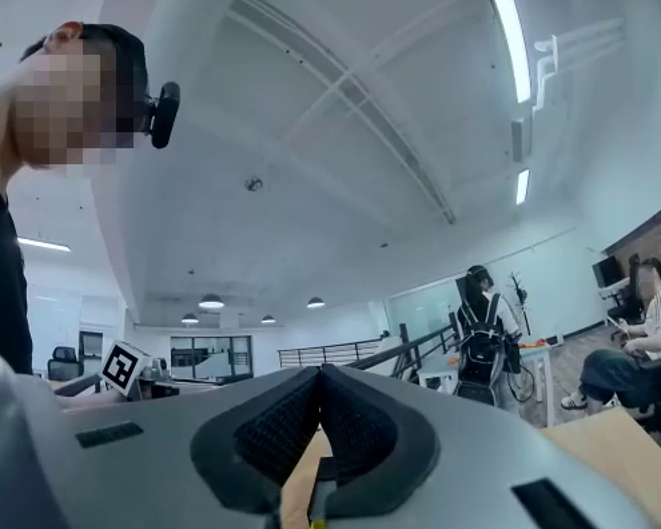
> Say how much deeper the surface at (166, 249) sits than the surface at (234, 170). Roughly is fine. Use a full sentence.
The depth of the surface at (166, 249) minus the depth of the surface at (234, 170) comes out to 4 ft.
> Say how much deeper the surface at (378, 150) sits than the surface at (442, 112). Roughly is fine. Use a full sentence.
The depth of the surface at (378, 150) minus the depth of the surface at (442, 112) comes out to 2 ft.
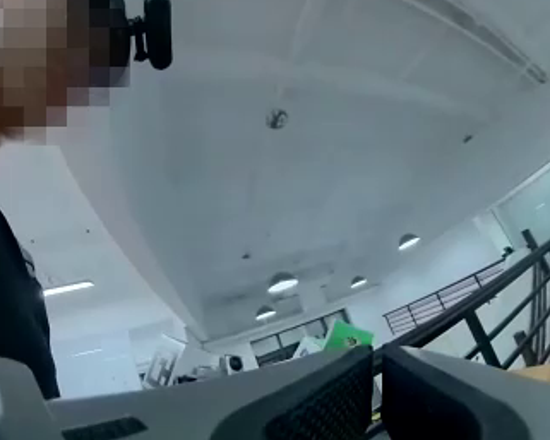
> Say how much deeper the surface at (163, 279) sits than the surface at (223, 14). Roughly is fine. Use a full sentence.
The depth of the surface at (163, 279) minus the depth of the surface at (223, 14) comes out to 3 ft.
> Say how much deeper the surface at (172, 247) sits than the surface at (278, 76). Roughly is fine. Use a full sentence.
The depth of the surface at (172, 247) minus the depth of the surface at (278, 76) comes out to 8 ft.
